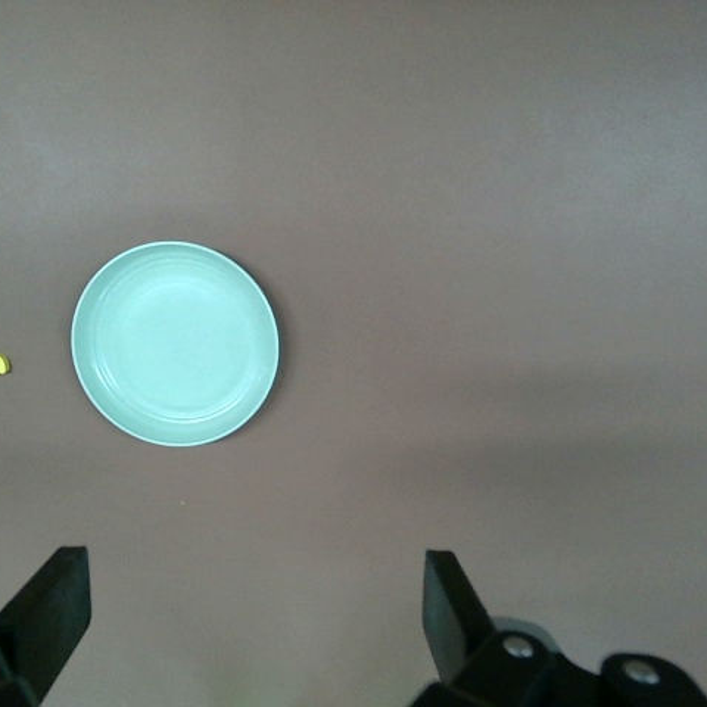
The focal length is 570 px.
whats the distance gripper tips -> the blue plate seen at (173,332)
I need it in inches. Round it. about 17 in
